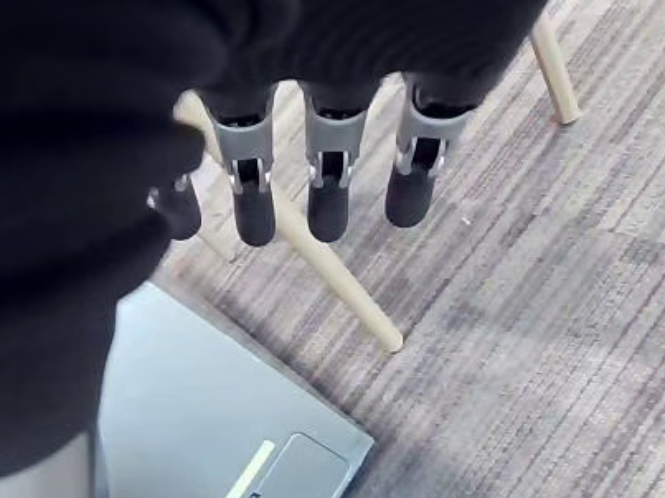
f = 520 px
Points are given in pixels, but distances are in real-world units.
How far does point (419, 304) sit from point (154, 183)? Answer: 57.2 centimetres
Need the closer of point (14, 307) and point (589, 254) to the camera. Answer: It's point (14, 307).
Which is nearer to us in this shot, point (419, 304) or point (154, 183)? Answer: I'd say point (154, 183).
i need the depth for point (249, 173) Answer: Approximately 15.3 centimetres.
What's the distance to point (198, 248) from the camera position? Answer: It's 101.8 centimetres away.
Please report the distance between the lens and point (533, 475). Answer: Somewhere near 43.7 centimetres.
Please compute the straight-line distance between point (589, 254) and point (198, 248). Answer: It comes to 69.7 centimetres.
